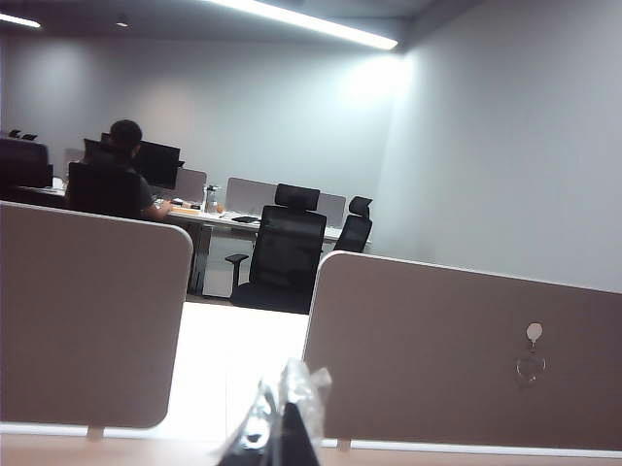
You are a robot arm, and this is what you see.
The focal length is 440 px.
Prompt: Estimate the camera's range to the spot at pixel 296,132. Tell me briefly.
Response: Close to 484 cm.

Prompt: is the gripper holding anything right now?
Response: nothing that i can clearly make out

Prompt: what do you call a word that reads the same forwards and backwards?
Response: a palindrome

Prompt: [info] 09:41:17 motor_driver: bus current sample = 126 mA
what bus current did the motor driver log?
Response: it logged a bus current of 126 mA.

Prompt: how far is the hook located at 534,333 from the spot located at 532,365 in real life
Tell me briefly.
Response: I get 6 cm.

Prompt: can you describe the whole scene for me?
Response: it's an office with pale walls and strip lights on the ceiling, seen over two brownish-grey divider panels. someone with dark hair sits facing away at a desk with monitors on the left, and there are empty black office chairs nearby. a blurry dark and shiny shape sticks up at the bottom of the frame.

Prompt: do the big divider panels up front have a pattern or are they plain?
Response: plain, with a lighter edge

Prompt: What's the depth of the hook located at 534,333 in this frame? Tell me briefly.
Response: 80 cm or so.

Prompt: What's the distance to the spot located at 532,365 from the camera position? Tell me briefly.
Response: 81 cm from the camera.

